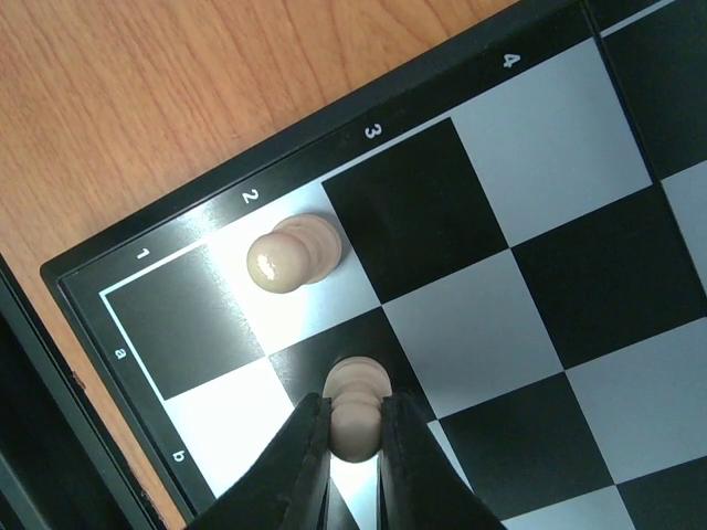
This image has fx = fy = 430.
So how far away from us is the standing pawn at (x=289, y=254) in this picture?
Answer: It's roughly 7.4 cm from the lens.
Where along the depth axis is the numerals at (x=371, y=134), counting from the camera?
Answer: The numerals at (x=371, y=134) sits about 9.5 cm away.
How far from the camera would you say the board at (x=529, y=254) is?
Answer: Close to 9.5 cm.
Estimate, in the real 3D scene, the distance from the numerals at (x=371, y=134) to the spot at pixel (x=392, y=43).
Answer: Best guess: 2.9 cm.
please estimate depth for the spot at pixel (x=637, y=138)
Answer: Around 8.9 cm.
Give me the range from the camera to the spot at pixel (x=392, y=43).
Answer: Around 10.6 cm.
